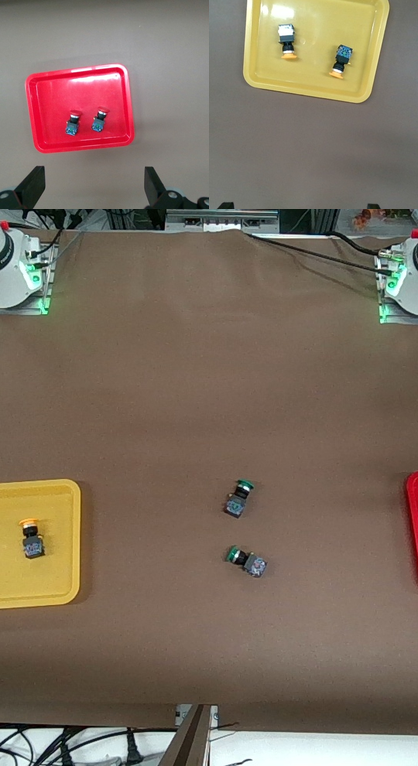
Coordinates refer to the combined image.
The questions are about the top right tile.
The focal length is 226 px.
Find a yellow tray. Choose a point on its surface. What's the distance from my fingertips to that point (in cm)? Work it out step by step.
Where the fingertips would meet: pixel (303, 208), depth ~ 16.4 cm
Yellow tray: pixel (363, 21), depth ~ 55.9 cm
Ahead = object depth - fingertip depth = 55.9 - 16.4 = 39.5 cm
Right of the fingertips ~ 12.5 cm
Down from the fingertips ~ -32.3 cm
Distance = sqrt(ahead**2 + right**2 + down**2) = sqrt(39.5**2 + 12.5**2 + (-32.3)**2) = 52.5 cm
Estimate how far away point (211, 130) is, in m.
0.650
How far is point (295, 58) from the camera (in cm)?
58.7
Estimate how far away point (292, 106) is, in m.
0.624
